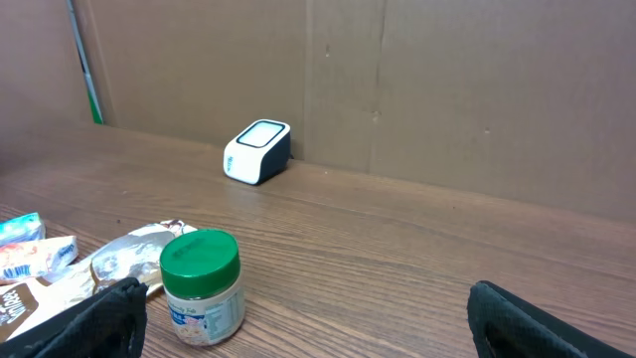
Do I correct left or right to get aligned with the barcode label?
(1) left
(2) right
(1)
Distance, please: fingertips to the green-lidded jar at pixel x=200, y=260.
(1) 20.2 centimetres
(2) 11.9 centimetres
(1)
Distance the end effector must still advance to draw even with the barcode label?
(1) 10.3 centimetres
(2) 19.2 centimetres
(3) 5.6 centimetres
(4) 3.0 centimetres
(2)
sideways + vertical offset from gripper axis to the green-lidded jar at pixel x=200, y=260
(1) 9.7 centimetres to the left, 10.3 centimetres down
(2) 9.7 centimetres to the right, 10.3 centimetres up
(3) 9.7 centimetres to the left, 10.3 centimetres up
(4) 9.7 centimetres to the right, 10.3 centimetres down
(1)
